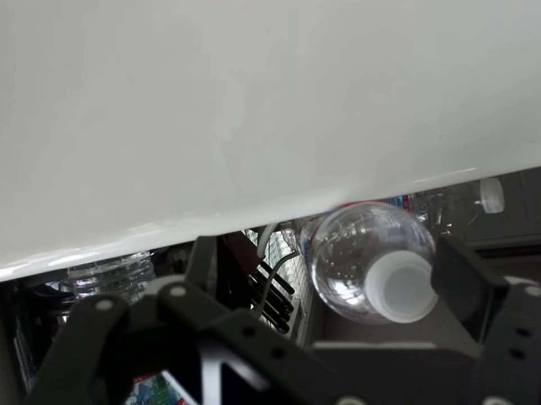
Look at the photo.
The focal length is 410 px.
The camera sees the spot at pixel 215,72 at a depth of 211 millimeters.
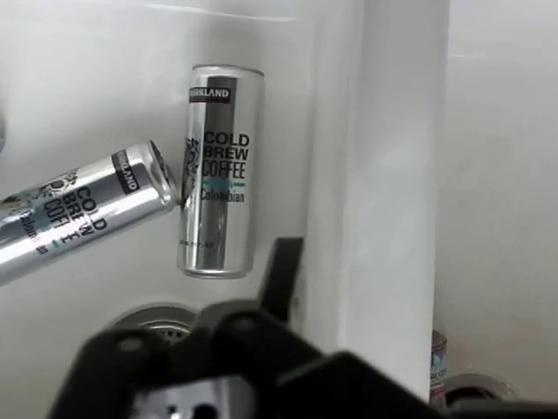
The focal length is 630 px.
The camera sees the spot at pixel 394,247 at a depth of 338 millimeters.
